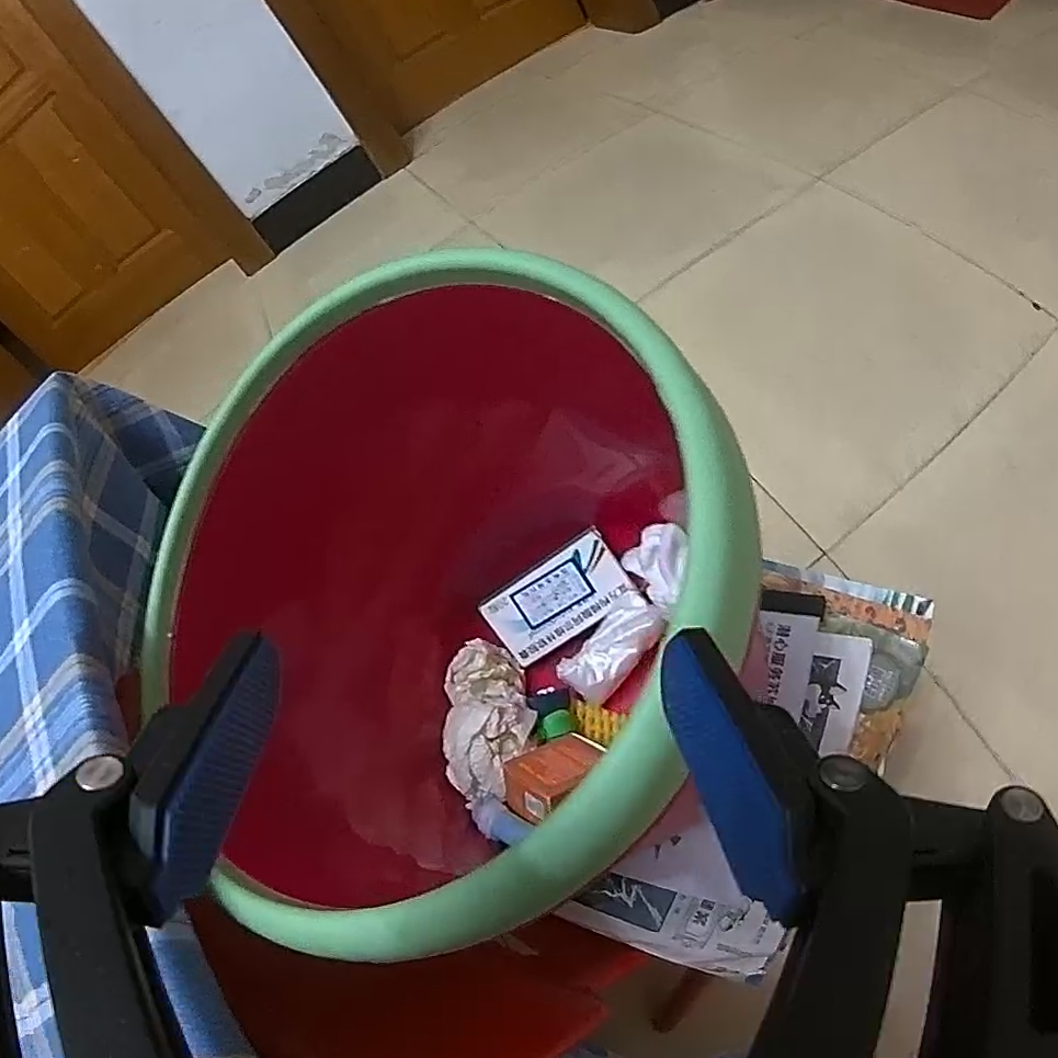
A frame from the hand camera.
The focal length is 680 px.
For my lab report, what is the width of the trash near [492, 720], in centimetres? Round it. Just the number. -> 5
